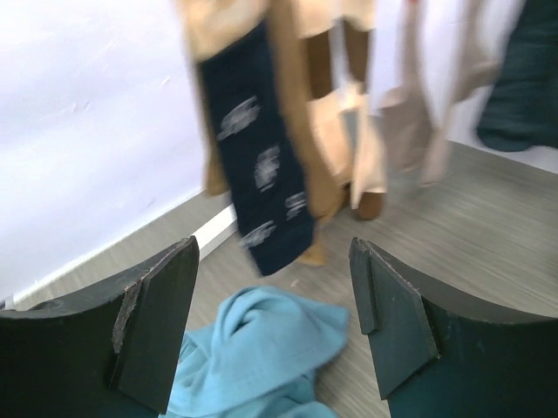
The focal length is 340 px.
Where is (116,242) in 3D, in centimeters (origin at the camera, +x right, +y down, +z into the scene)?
(-23.8, 4.9, 49.4)

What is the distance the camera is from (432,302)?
0.080 m

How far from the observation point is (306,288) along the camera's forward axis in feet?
1.255

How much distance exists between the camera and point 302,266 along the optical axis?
0.407 m

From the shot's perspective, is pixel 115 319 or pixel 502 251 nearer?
pixel 115 319

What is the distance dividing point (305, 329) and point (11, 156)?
0.423 meters

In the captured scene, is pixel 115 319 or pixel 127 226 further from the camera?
pixel 127 226

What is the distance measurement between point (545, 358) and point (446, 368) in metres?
0.024

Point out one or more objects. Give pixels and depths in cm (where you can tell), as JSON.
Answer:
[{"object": "white wall", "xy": [87, 131], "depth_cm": 47.1}, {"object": "socks", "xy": [261, 174]}]

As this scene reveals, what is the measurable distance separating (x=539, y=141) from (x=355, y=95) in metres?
0.197

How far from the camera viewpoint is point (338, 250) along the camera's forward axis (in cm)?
41.7

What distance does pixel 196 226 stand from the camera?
0.488 metres

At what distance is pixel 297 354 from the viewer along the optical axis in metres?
0.273

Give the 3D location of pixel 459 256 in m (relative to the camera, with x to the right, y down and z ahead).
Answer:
(0.202, 0.054, 0.383)

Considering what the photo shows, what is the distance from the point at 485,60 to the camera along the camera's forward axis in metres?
0.349

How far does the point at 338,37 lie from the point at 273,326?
0.284 meters

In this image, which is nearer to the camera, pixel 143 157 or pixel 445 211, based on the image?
pixel 445 211

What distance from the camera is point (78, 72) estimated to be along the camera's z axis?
0.435m
